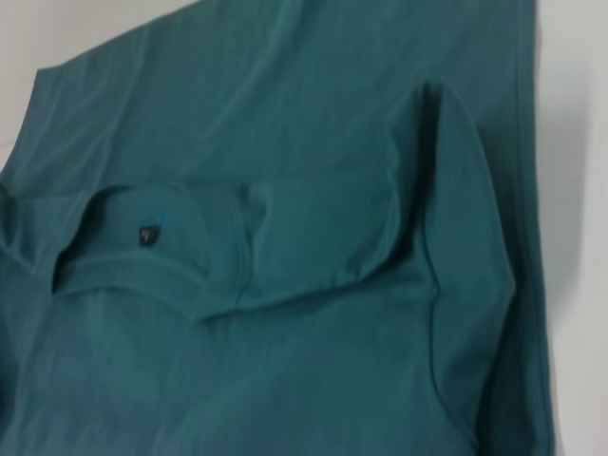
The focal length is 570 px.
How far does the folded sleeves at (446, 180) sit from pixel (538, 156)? 2.2 inches
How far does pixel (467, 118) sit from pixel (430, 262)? 2.8 inches
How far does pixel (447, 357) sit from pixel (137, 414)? 7.8 inches
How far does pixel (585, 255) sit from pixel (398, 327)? 3.6 inches
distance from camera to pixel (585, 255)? 10.2 inches
